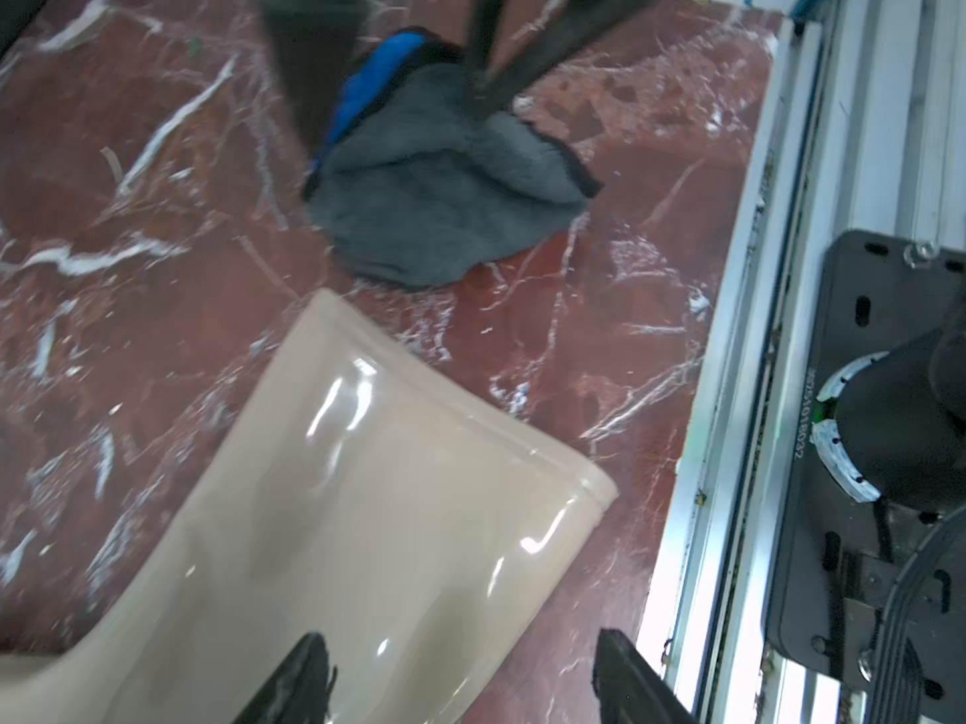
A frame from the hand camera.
find the forward offset of the charcoal fleece cloth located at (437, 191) from the fingertips along the gripper's axis
Use millimeters. Just the number.
=> 175
Please check if the fingers are aligned to the charcoal fleece cloth within 40 millimeters.
=> nope
